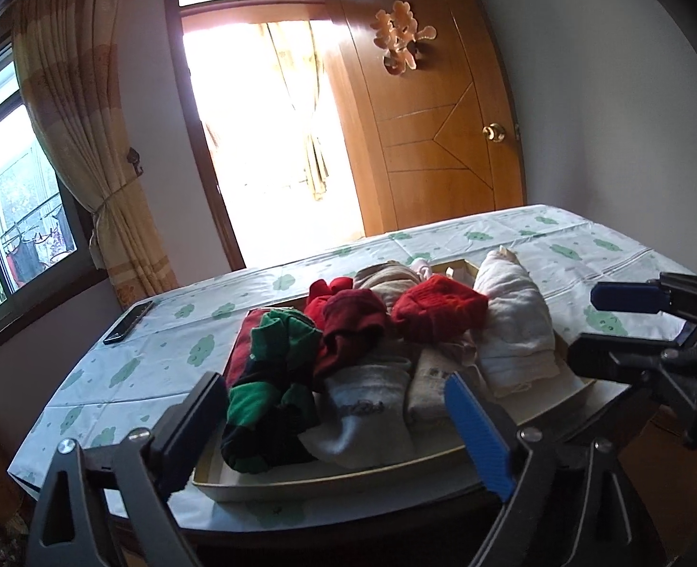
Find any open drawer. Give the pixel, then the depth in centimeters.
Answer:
no open drawer visible
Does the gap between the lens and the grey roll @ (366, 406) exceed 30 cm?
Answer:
no
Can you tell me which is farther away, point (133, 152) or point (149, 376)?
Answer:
point (133, 152)
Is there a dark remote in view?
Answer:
yes
